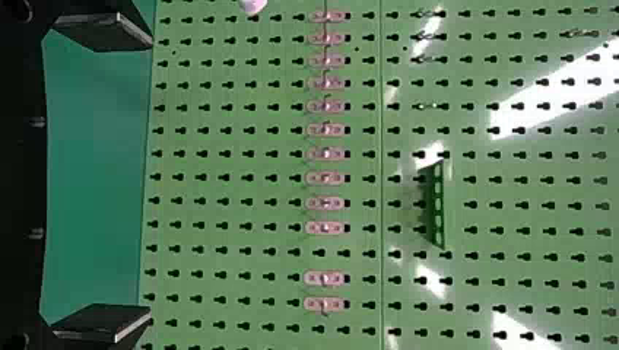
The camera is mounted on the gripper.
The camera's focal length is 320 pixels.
The distance from the camera to pixel (244, 57) is 68 cm.
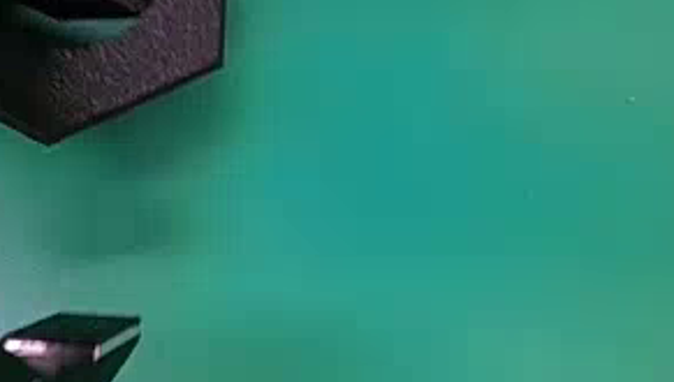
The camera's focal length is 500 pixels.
The distance from the camera to pixel (601, 218) is 46 cm.
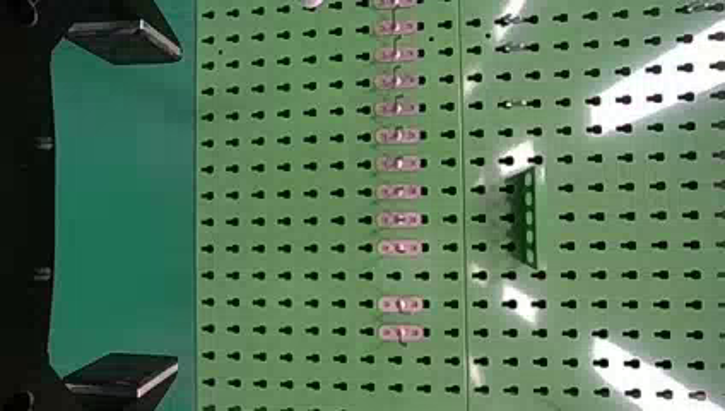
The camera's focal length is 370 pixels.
The distance from the camera to pixel (370, 64) is 67 cm.
